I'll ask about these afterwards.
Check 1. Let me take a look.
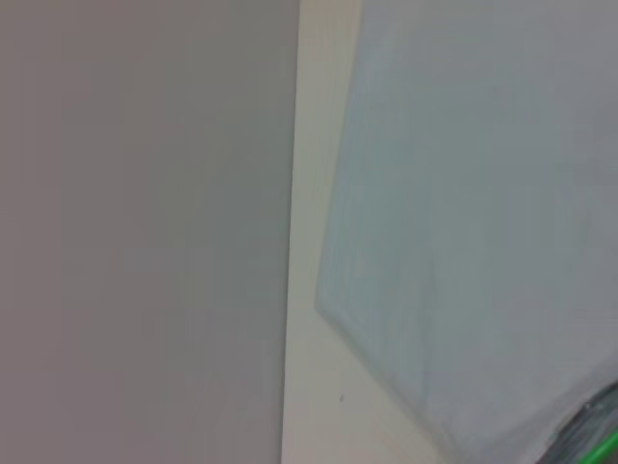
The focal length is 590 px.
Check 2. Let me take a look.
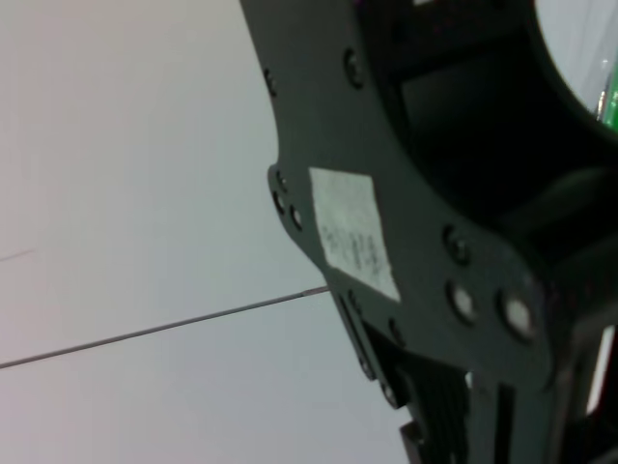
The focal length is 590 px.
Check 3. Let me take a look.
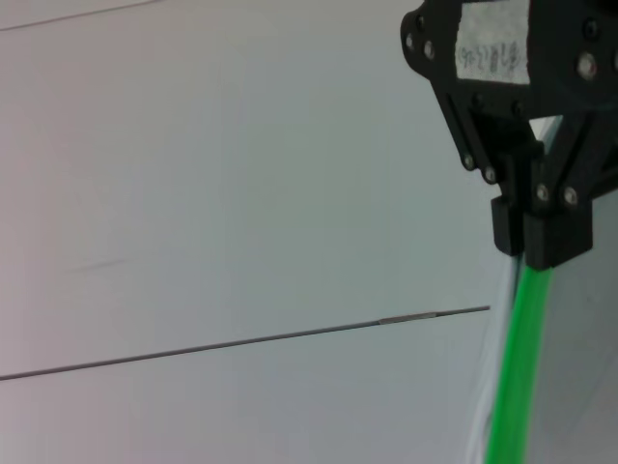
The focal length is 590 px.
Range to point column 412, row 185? 0.505 meters
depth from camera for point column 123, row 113 0.565 meters
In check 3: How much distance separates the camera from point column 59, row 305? 0.521 meters
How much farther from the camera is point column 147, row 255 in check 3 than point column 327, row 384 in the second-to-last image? 0.069 meters
